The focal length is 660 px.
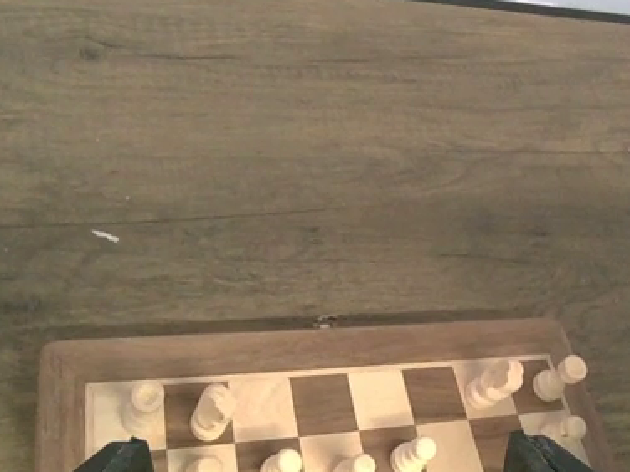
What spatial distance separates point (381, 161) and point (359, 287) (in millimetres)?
105

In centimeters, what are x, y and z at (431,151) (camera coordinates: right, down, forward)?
(8.5, -6.2, 47.9)

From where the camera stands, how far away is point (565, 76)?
57.9 cm

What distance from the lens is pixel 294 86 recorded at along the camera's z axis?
0.48m

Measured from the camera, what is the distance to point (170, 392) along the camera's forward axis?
306mm

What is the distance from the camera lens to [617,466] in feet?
1.24

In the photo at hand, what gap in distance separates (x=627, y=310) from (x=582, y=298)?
3.6 cm

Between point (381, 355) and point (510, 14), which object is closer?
point (381, 355)

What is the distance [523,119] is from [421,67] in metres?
0.09

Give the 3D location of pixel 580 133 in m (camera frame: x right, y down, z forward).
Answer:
(0.220, -0.085, 0.538)

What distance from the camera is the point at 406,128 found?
0.48 m

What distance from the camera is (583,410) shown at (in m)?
0.36

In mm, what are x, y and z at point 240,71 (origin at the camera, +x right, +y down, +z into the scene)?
(-53, -118, 470)

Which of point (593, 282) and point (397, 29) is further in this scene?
point (397, 29)

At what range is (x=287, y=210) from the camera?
16.29 inches

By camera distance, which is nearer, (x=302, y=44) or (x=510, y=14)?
(x=302, y=44)

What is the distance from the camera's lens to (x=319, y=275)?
0.39 metres

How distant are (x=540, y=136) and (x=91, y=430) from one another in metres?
0.40

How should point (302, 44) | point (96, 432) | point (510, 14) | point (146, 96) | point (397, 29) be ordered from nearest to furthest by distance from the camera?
point (96, 432), point (146, 96), point (302, 44), point (397, 29), point (510, 14)

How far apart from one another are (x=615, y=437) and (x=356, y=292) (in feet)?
0.59

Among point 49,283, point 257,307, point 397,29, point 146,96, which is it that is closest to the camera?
point 49,283

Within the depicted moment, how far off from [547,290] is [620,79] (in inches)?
10.85

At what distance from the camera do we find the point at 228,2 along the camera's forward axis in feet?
1.66
